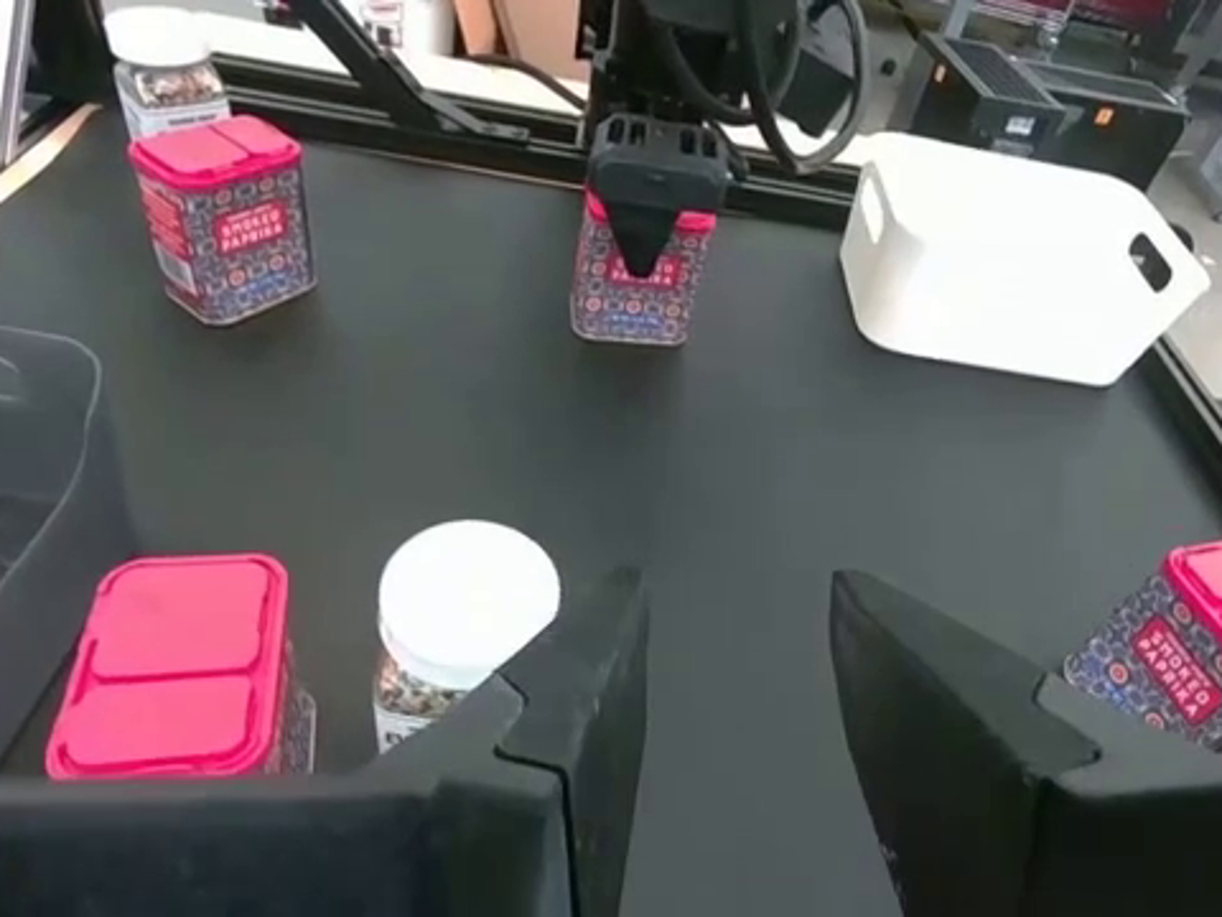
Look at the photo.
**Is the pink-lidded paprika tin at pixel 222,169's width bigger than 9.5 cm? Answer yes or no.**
No

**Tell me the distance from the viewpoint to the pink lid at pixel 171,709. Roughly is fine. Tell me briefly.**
20 cm.

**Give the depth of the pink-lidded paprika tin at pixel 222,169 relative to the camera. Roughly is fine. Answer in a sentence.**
Its depth is about 37 cm.

